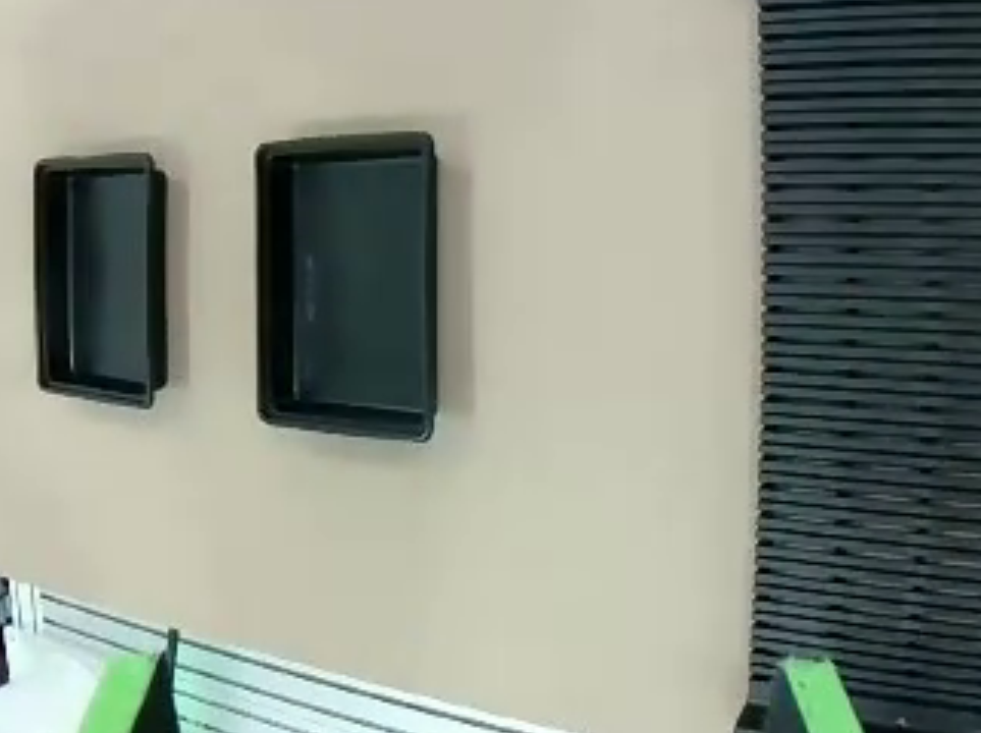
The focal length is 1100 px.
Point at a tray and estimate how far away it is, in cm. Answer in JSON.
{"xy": [343, 200], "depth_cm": 71.6}
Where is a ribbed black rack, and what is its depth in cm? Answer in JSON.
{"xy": [933, 206], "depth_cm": 50.5}
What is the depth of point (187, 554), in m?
0.84
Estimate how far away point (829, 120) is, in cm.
52.5
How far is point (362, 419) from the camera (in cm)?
69.9
